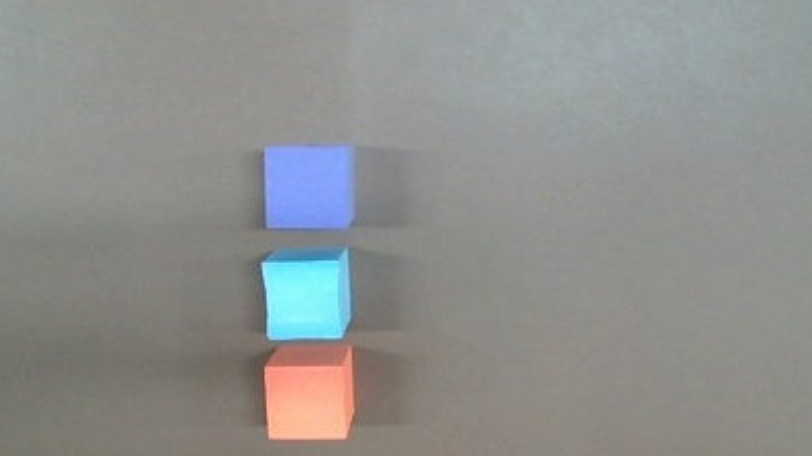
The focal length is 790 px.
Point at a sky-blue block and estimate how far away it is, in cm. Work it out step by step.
Position in the image: (308, 281)
Endpoints: (268, 295), (349, 292)
Size in the image = √((349 − 268)² + (295 − 292)²) = 81 px
Actual size ≈ 6.1 cm
Distance from the camera = focal length × actual size / size in the image = 790 × 6.1 / 81 = 59.5 cm
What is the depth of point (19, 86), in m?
0.629
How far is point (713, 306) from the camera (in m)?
0.639
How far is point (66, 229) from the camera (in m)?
0.653
